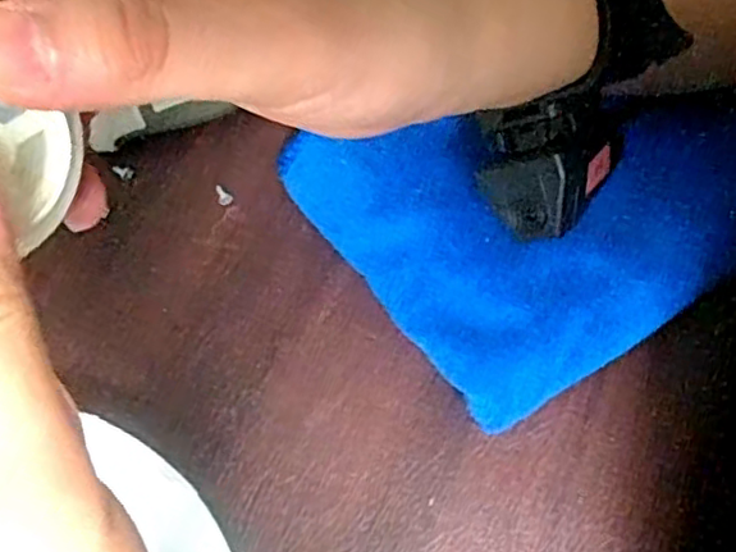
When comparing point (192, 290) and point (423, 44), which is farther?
point (192, 290)

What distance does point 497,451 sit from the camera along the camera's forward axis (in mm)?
318

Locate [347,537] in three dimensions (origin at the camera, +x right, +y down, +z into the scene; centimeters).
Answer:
(-0.7, 9.9, 31.1)

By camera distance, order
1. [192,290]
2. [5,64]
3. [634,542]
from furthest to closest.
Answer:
[192,290]
[634,542]
[5,64]

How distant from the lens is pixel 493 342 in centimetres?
30.6

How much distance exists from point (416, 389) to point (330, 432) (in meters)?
0.039

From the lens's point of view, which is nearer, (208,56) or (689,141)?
(208,56)

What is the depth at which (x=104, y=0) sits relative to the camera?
129 millimetres

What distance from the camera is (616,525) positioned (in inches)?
12.12

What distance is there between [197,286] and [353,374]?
8.0 cm

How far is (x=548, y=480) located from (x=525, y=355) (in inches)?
2.09

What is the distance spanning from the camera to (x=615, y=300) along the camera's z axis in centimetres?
30.8

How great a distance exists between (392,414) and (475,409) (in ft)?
0.132

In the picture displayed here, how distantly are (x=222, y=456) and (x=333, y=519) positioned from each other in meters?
0.051

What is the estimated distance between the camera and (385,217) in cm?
32.5

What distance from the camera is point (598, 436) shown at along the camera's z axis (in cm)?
31.9

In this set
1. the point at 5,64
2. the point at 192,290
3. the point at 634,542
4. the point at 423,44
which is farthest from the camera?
the point at 192,290

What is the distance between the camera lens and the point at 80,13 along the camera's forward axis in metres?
0.127

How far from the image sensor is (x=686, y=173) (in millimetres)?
317

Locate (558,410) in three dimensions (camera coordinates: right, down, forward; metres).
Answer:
(0.080, 0.056, 0.322)

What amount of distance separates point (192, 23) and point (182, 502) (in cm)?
20.9

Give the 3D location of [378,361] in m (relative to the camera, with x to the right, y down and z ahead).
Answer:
(0.005, 0.036, 0.333)
